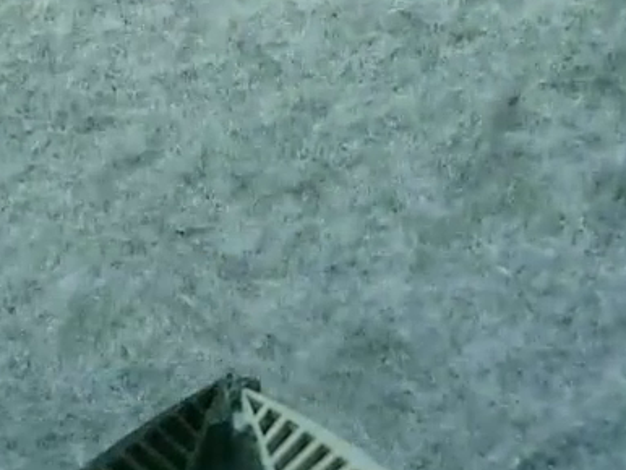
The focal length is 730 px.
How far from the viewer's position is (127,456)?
105 millimetres

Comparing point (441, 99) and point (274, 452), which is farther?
point (441, 99)

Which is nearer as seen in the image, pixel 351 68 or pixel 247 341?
pixel 247 341

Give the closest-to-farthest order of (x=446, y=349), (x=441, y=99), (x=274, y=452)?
(x=274, y=452), (x=446, y=349), (x=441, y=99)

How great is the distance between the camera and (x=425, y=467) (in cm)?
15.1

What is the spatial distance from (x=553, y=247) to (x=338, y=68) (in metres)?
0.069

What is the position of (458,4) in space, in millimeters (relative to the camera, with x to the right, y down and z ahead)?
(36, -58, 192)

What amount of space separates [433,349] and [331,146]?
5.5cm

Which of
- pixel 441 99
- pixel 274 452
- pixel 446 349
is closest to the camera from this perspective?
pixel 274 452

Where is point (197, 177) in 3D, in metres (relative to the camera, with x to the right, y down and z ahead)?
(-0.029, -0.014, 0.181)

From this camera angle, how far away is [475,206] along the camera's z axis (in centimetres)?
17.1

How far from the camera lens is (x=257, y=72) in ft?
0.627

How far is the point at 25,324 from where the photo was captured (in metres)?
0.171

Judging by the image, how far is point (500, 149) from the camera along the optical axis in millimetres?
176

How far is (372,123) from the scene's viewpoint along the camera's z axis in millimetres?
182

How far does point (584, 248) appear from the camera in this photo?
0.165m

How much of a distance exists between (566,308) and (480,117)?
0.164 ft

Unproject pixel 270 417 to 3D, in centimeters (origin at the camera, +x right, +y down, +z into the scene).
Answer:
(-0.7, 3.0, 11.8)

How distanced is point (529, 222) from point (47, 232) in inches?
4.55

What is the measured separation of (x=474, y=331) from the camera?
160 mm

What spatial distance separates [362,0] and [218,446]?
0.126m

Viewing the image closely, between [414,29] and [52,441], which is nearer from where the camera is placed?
[52,441]

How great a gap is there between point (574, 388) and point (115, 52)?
14.2cm
